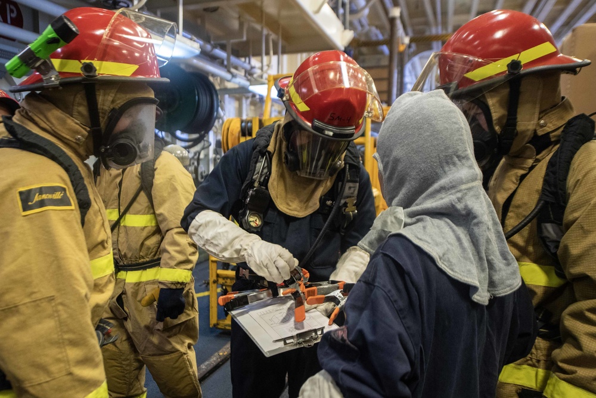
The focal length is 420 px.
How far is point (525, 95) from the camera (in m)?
0.950
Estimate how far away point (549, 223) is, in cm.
85.7
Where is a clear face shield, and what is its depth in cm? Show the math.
Pixel: (461, 75)
Edge pixels: (418, 77), (513, 75)
Apparent span = √((513 − 418)² + (77 − 75)²) = 95 px
True span ≈ 22.9 cm
Distance = focal length × true span / apparent span = 420 × 22.9 / 95 = 101.2 cm
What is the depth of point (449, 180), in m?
0.652
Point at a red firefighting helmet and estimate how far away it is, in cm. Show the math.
Pixel: (493, 54)
Edge pixels: (418, 77), (587, 59)
Apparent span = √((587 − 418)² + (77 − 59)²) = 170 px
True span ≈ 39.1 cm
Distance = focal length × true span / apparent span = 420 × 39.1 / 170 = 96.6 cm
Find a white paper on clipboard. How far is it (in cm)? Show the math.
Pixel: (276, 323)
Edge pixels: (236, 321), (336, 326)
Apparent span = √((336 − 236)² + (326 − 321)²) = 100 px
True span ≈ 22.2 cm
Distance = focal length × true span / apparent span = 420 × 22.2 / 100 = 93.2 cm
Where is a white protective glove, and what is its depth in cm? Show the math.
Pixel: (241, 246)
Edge pixels: (192, 222), (289, 271)
Apparent span = √((289 − 192)² + (271 − 222)²) = 109 px
True span ≈ 27.0 cm
Distance = focal length × true span / apparent span = 420 × 27.0 / 109 = 104.0 cm
